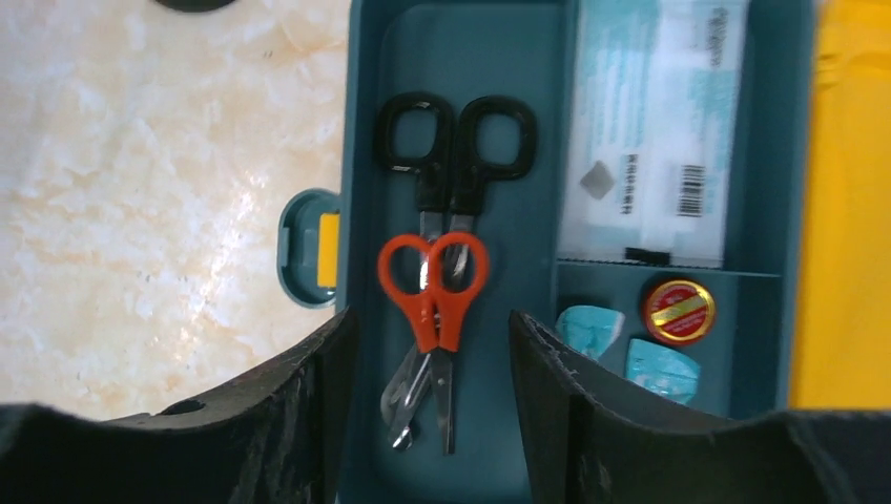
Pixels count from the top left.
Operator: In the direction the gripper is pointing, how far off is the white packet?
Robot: 6.5 cm
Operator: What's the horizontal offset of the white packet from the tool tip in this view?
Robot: right 8.1 cm
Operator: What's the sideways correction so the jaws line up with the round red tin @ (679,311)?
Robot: right 9.2 cm
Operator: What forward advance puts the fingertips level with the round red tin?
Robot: 1.3 cm
